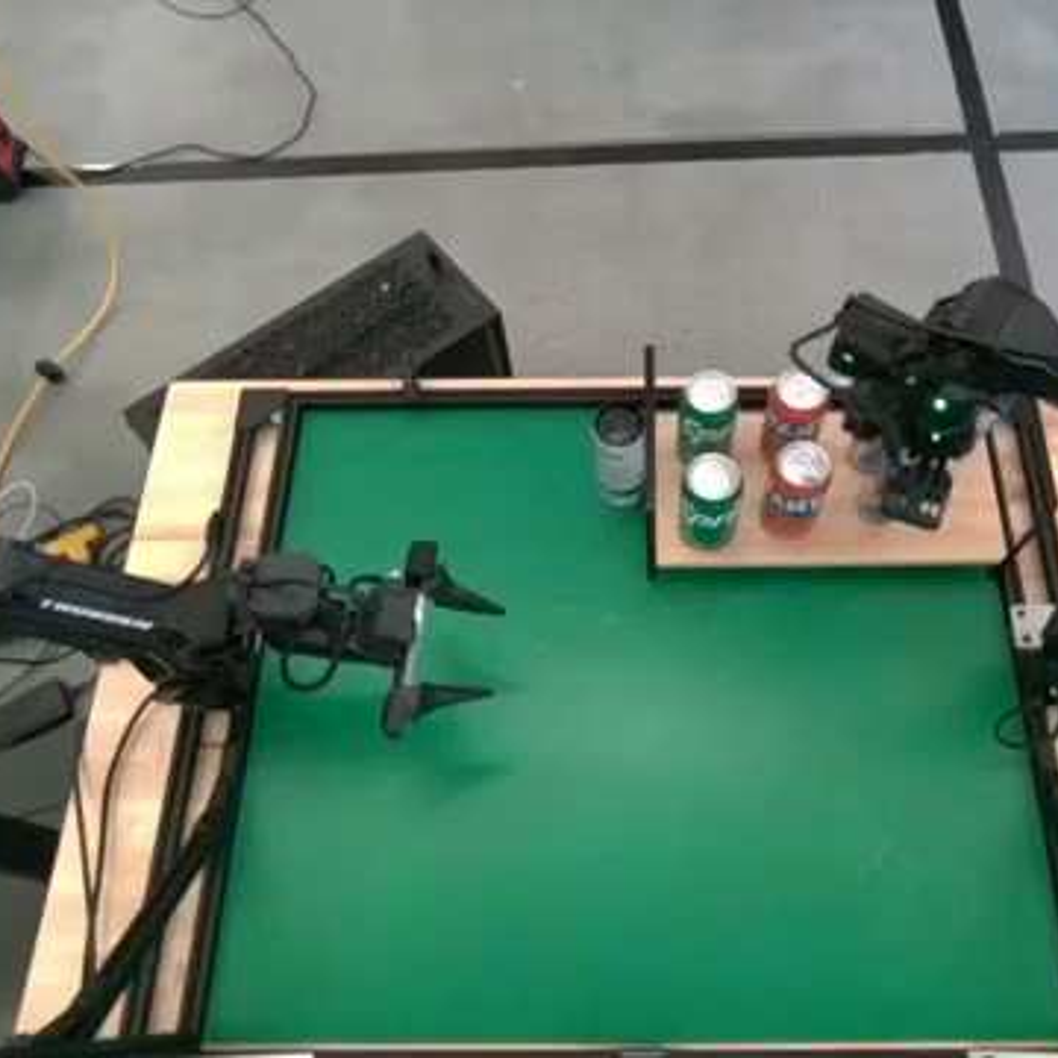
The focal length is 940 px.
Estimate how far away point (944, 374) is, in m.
0.713
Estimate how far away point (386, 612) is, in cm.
81.3
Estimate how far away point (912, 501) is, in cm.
83.1
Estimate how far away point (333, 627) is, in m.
0.856
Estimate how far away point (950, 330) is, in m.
0.693
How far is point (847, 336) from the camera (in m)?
0.774
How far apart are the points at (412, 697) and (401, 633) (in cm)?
6.6
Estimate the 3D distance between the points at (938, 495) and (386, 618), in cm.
49.7
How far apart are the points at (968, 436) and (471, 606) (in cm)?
48.4
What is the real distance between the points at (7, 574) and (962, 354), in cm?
74.5
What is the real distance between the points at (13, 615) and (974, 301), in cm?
81.3
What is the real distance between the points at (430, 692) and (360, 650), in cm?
7.7
